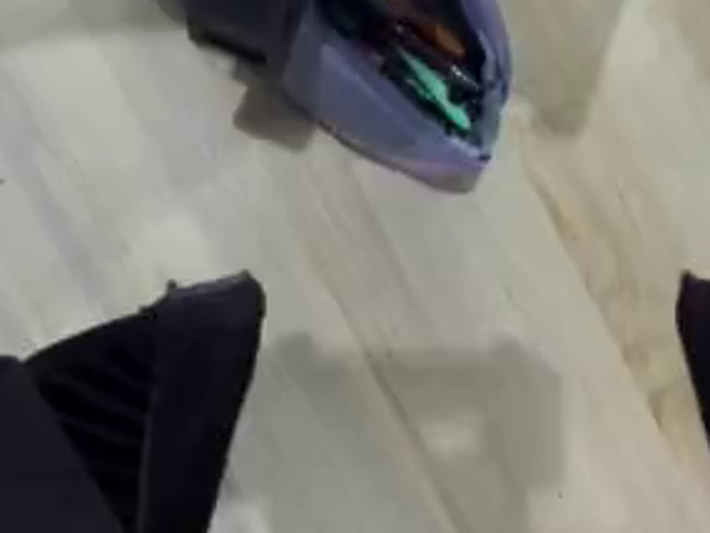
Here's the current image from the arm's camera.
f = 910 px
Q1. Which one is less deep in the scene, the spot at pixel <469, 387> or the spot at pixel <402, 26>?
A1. The spot at pixel <402, 26>

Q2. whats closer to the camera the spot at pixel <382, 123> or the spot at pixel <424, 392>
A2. The spot at pixel <382, 123>

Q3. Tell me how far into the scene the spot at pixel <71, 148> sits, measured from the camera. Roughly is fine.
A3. 0.51 meters

